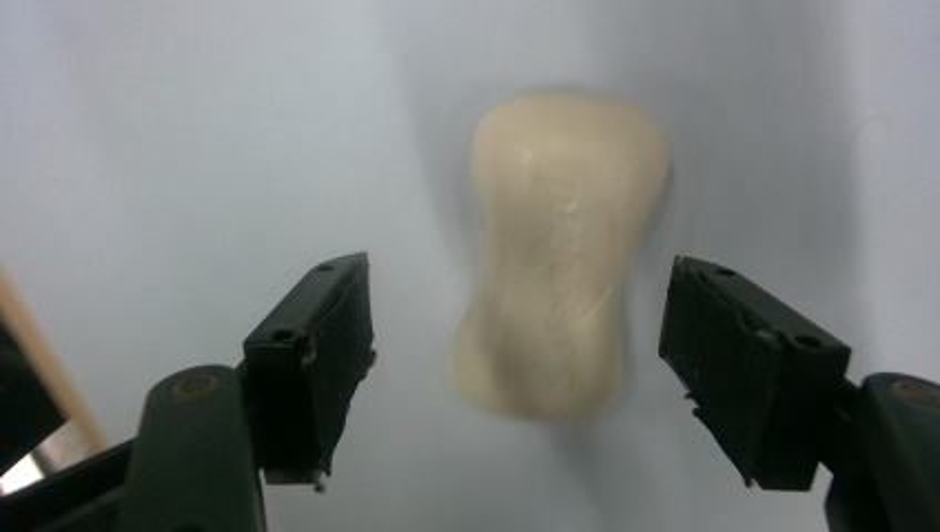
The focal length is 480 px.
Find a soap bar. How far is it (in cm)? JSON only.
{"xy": [568, 147], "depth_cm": 11.5}
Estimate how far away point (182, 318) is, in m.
0.166
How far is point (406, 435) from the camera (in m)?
0.177
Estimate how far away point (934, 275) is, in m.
0.154
